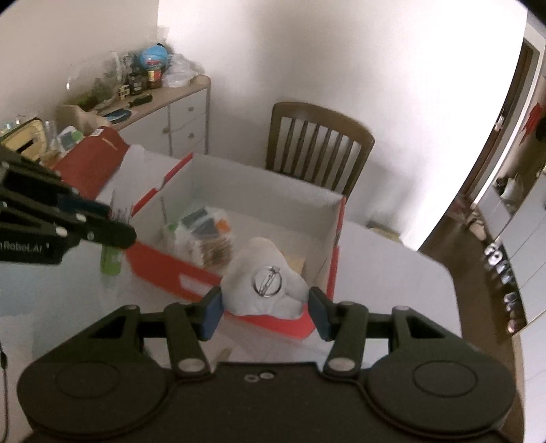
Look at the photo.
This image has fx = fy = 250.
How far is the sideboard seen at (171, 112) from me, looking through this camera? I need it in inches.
Around 34.2 in
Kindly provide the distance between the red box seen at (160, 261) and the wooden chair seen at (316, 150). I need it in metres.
Around 0.968 m
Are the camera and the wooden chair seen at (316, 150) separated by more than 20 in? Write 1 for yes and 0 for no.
1
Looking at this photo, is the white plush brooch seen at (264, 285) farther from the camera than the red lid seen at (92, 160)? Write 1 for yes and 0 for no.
0
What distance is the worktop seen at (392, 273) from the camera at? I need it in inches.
Around 17.3 in
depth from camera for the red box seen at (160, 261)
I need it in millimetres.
Around 286 mm
